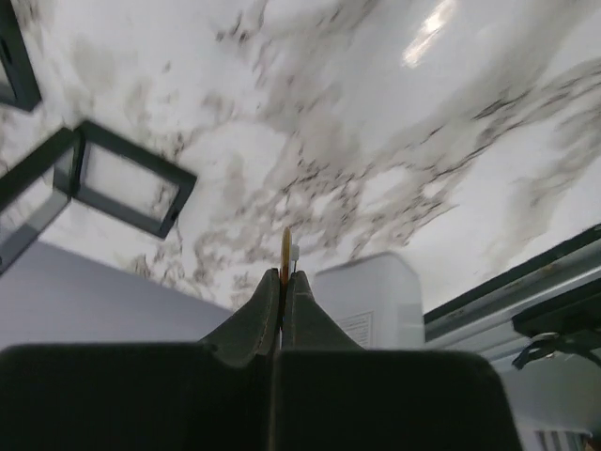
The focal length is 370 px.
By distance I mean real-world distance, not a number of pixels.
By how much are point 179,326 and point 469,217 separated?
11.00 inches

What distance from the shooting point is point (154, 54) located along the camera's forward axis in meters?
0.167

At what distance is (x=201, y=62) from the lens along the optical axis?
166 millimetres

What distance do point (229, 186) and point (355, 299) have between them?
109mm

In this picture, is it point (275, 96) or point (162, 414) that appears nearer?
point (162, 414)

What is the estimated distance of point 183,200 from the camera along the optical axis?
23.1 cm

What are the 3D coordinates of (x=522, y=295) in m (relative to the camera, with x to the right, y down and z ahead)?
(0.163, 0.049, 0.271)

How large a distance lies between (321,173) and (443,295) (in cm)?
14.8

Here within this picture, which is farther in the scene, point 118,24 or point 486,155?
point 486,155

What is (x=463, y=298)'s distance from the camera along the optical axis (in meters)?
0.281

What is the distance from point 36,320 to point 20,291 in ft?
0.101

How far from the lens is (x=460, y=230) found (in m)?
0.224

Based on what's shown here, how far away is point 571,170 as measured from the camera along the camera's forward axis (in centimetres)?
17.9

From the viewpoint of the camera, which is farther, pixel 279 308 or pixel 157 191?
pixel 157 191

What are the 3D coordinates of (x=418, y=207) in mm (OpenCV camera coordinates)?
(67, -13, 215)

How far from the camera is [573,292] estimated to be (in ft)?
0.845

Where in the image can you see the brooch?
[287,246]

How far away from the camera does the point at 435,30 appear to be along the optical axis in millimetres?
141
